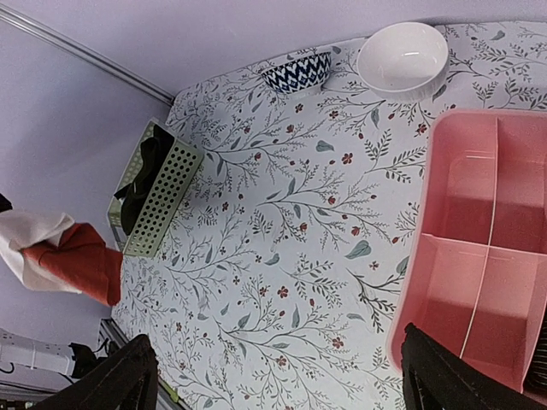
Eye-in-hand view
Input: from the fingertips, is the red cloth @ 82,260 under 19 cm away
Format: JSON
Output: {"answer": false}
